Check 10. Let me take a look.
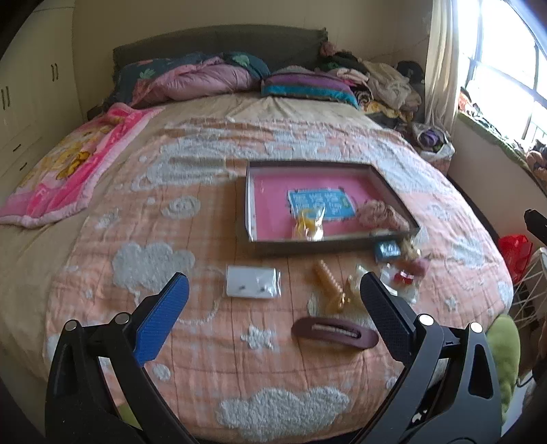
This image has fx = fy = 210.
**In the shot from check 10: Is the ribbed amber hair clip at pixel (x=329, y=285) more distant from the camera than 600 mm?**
nope

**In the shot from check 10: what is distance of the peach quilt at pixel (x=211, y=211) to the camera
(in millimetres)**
approximately 368 mm

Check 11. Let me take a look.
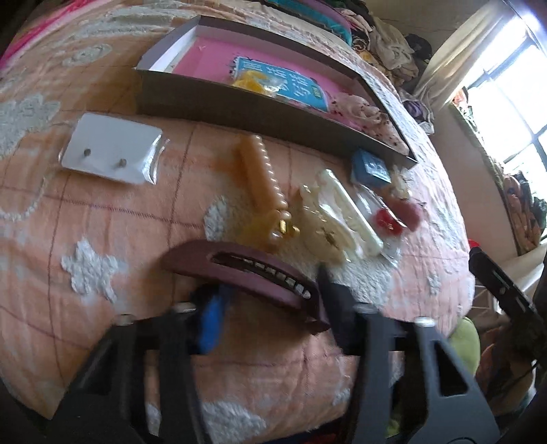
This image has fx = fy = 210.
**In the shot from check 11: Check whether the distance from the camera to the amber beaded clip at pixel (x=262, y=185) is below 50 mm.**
nope

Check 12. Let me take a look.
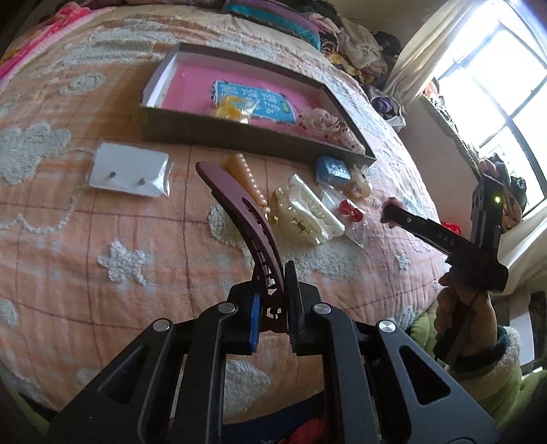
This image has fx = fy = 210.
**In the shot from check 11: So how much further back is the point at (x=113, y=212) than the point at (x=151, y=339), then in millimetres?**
approximately 31 mm

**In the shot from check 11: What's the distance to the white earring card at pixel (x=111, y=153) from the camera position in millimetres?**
approximately 93 mm

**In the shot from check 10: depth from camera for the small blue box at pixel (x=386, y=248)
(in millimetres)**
approximately 298 mm

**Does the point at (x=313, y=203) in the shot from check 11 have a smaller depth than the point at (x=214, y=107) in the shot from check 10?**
yep

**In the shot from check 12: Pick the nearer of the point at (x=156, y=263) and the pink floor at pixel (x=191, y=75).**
the point at (x=156, y=263)

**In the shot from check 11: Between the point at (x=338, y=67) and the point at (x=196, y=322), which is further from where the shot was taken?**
the point at (x=338, y=67)

